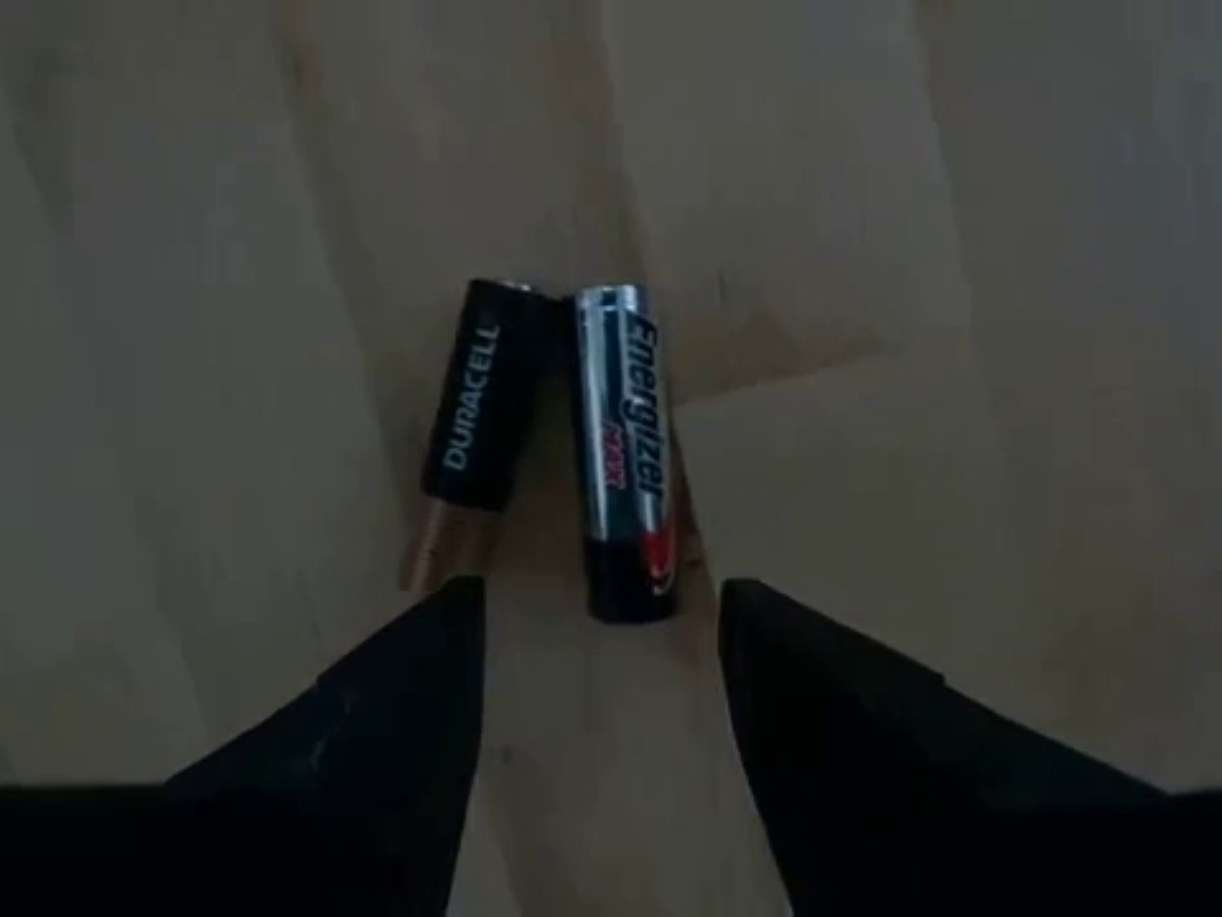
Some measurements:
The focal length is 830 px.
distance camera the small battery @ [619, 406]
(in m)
0.110 m
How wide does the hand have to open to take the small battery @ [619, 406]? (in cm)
1.2 cm
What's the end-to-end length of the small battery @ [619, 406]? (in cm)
4.6 cm
